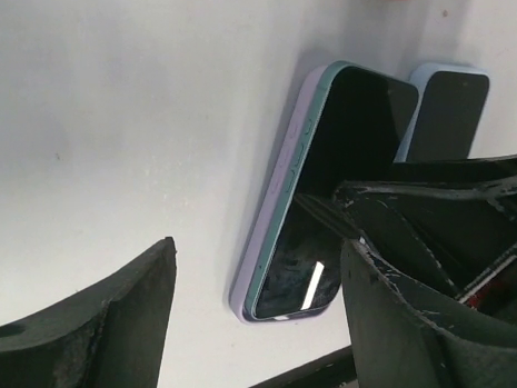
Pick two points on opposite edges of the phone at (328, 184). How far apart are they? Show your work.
Actual size ≈ 14.9 cm
Endpoints: (281, 320), (368, 70)
Apparent size = √((368 − 281)² + (320 − 70)²) = 265 px
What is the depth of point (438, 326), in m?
0.075
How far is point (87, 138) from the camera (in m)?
0.171
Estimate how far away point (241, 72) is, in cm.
19.7
